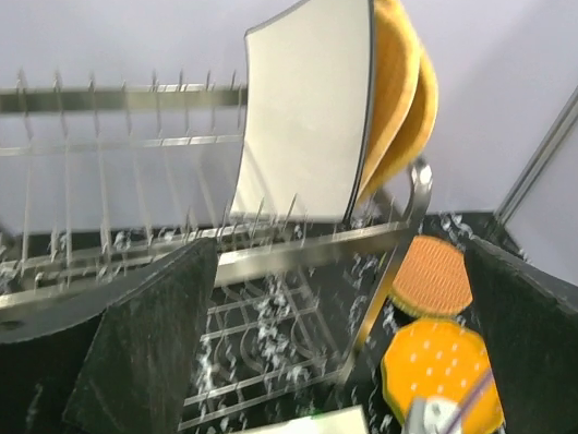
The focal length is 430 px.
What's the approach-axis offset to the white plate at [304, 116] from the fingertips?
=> 22.9 cm
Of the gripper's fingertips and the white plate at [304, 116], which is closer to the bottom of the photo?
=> the gripper's fingertips
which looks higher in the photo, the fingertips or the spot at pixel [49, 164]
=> the spot at pixel [49, 164]
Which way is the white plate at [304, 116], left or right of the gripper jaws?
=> left
